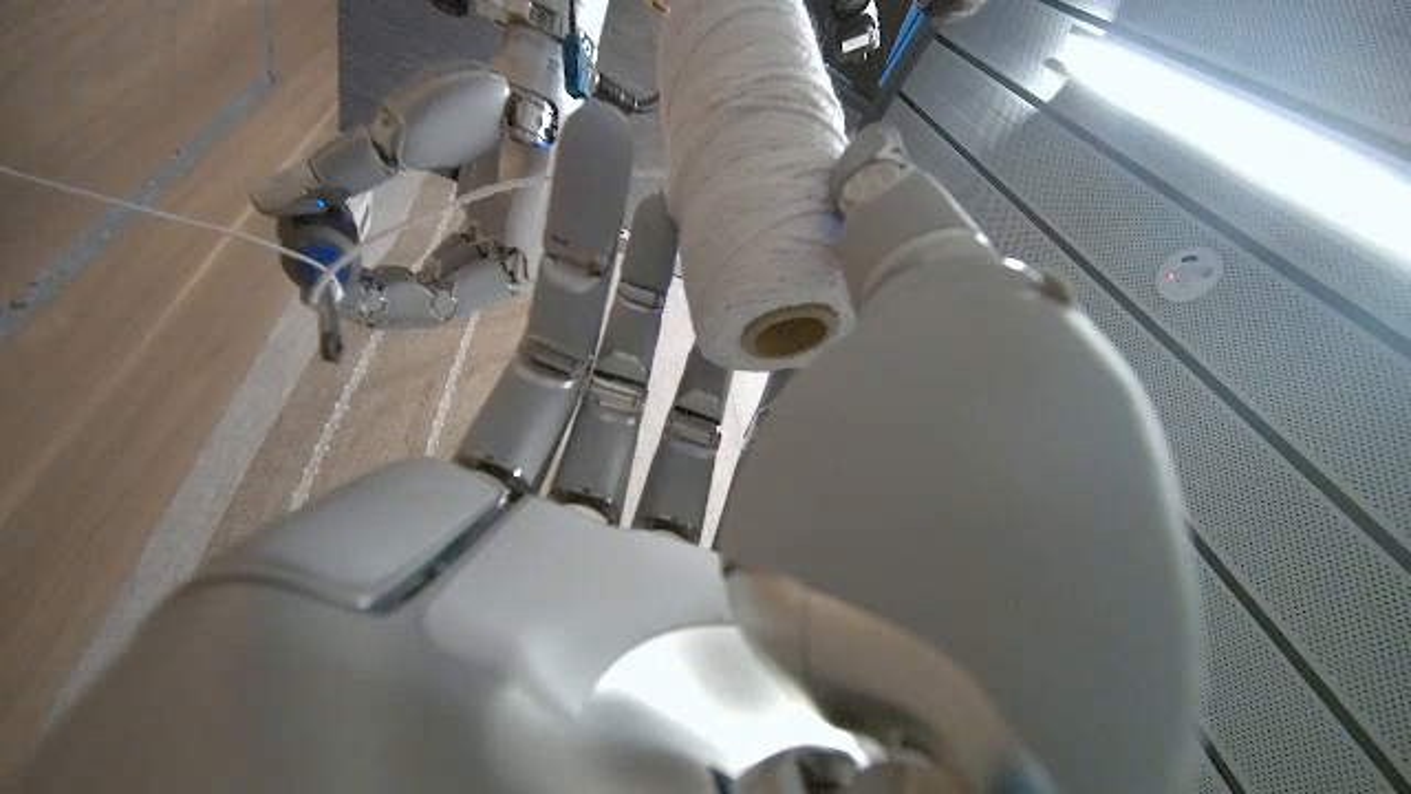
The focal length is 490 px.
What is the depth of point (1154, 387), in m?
0.982
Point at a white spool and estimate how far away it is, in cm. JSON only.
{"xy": [752, 113], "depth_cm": 12.1}
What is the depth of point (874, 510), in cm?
6.2
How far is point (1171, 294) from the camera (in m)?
1.014
